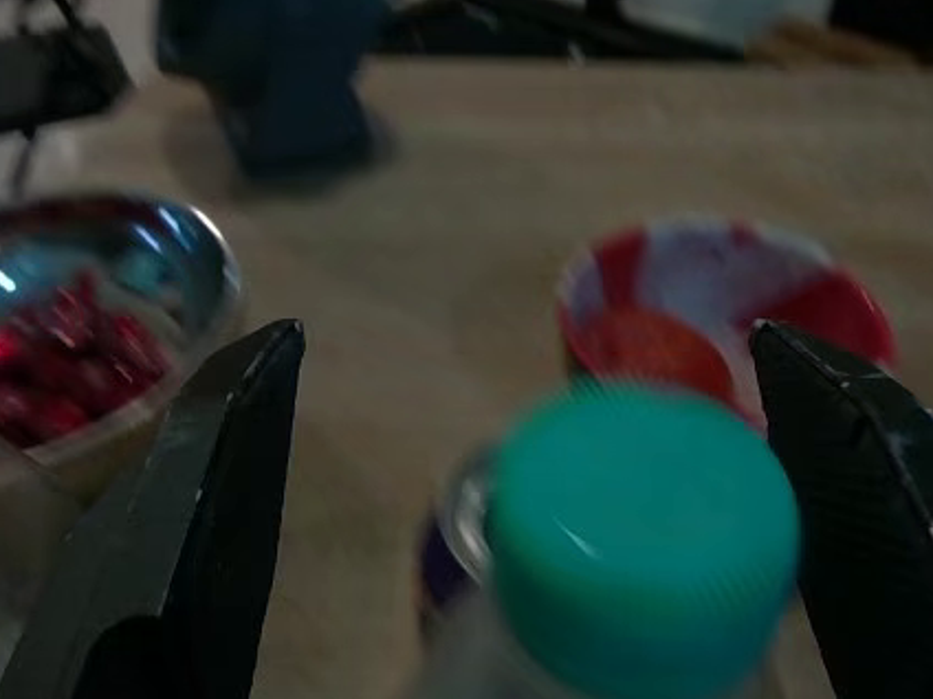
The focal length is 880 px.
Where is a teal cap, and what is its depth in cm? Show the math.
Pixel: (641, 519)
Edges: (486, 524), (795, 572)
Size in the image = sqrt((795 - 486)^2 + (572 - 524)^2) = 313 px
Physical size ≈ 2.8 cm
Distance from the camera = focal length * physical size / size in the image = 880 * 2.8 / 313 = 7.9 cm
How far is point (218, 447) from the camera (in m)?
0.076
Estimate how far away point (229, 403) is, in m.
0.081
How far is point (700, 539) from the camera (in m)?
0.076
